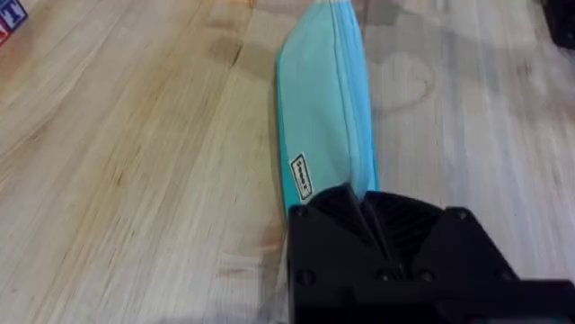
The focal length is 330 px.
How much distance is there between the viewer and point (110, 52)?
1.108ft

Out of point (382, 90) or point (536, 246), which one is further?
point (382, 90)

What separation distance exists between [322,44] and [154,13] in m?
0.23

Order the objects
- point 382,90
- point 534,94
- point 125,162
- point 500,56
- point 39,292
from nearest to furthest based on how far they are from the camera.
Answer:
1. point 39,292
2. point 125,162
3. point 382,90
4. point 534,94
5. point 500,56

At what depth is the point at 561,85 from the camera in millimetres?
392

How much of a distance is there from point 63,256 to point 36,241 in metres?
0.03

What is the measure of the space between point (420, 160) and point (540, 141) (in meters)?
0.14

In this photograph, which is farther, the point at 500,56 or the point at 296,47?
the point at 500,56

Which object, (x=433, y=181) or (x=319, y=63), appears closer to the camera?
(x=319, y=63)

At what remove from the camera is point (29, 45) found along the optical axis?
33.2 centimetres

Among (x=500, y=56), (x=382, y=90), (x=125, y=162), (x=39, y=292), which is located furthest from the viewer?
(x=500, y=56)

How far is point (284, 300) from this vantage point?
24.4 cm

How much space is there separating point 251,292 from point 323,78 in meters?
0.16

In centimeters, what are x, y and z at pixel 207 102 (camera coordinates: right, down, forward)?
(-7.5, -6.2, 32.1)

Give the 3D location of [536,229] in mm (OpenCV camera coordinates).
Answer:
(225, 57, 293)

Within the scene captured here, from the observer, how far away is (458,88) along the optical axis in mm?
367

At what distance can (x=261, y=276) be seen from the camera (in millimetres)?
249

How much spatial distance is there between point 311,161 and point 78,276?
0.19 metres

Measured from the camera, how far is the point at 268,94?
1.090ft

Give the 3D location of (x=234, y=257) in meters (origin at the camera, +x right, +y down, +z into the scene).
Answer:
(-0.039, 0.071, 0.254)

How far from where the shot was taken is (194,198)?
0.27 m

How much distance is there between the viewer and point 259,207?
0.28 m

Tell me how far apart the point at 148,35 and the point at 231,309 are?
0.29 meters
